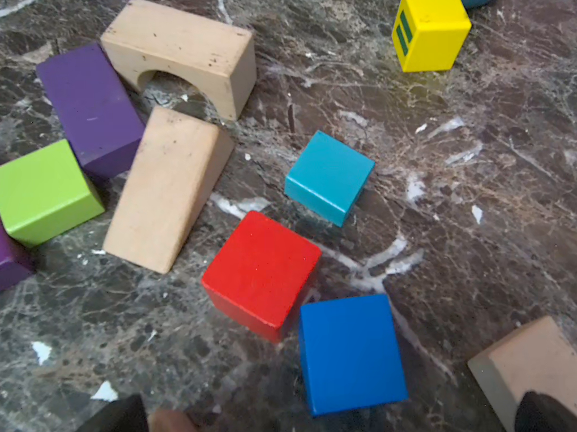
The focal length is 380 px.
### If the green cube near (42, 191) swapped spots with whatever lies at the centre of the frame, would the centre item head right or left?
left

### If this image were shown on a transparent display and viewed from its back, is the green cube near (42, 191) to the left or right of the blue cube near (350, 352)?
right

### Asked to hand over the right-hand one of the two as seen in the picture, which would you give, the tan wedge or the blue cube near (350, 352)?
the blue cube

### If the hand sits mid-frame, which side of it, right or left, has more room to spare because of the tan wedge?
right

